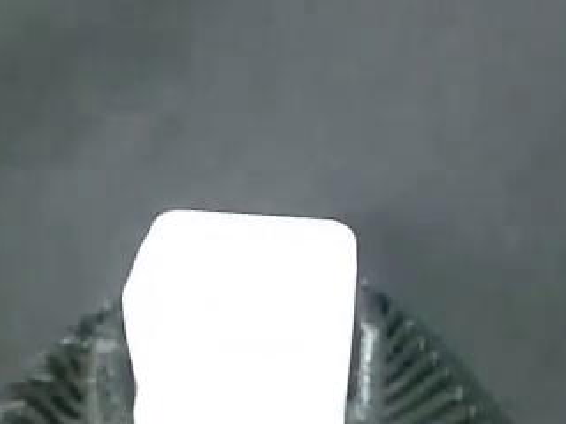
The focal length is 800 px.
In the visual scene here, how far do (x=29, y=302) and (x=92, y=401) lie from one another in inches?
2.77

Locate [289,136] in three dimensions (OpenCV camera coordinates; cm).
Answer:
(0.1, -1.5, 16.5)

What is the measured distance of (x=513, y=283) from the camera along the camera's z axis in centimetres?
18.3

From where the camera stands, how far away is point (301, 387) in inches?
4.50

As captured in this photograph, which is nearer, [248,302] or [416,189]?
[248,302]

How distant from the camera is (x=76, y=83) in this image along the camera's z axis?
15.6cm

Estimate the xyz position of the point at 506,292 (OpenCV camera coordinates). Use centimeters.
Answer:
(5.1, 1.8, 18.3)

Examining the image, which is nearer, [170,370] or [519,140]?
[170,370]

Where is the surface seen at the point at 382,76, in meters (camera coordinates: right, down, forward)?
(0.021, -0.028, 0.165)

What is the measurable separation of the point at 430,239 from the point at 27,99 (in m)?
0.089

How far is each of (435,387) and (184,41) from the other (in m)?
0.086

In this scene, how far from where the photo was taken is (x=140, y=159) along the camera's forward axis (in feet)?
0.532

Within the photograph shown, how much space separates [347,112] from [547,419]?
0.302 feet

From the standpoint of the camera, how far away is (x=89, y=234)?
0.166 m

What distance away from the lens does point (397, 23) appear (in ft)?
0.532

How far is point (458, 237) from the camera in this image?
17.8 centimetres

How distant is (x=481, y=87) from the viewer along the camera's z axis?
16.9 centimetres

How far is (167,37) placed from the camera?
0.512 feet

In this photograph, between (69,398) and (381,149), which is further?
(381,149)

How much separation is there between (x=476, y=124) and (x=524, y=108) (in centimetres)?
1.1

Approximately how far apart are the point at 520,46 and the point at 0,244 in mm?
114
